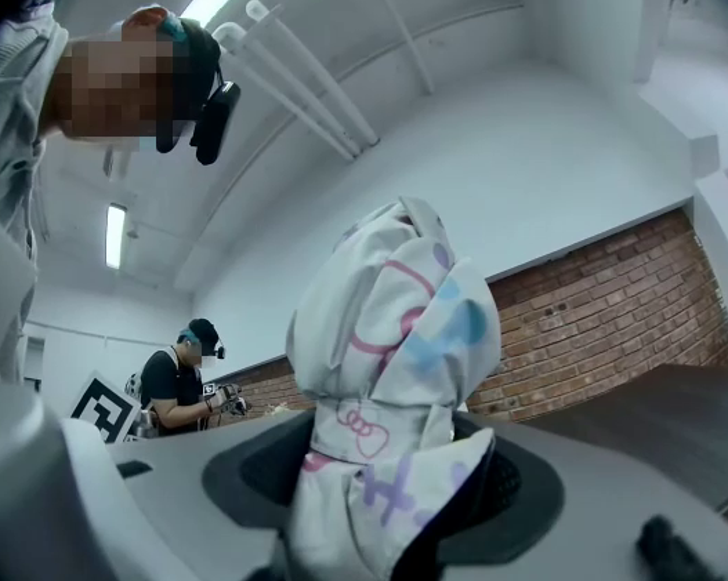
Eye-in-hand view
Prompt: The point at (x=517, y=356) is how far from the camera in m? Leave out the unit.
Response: 0.8

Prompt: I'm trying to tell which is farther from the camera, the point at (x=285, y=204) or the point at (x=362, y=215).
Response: point at (x=285, y=204)

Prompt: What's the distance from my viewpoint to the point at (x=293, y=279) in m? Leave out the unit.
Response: 1.7

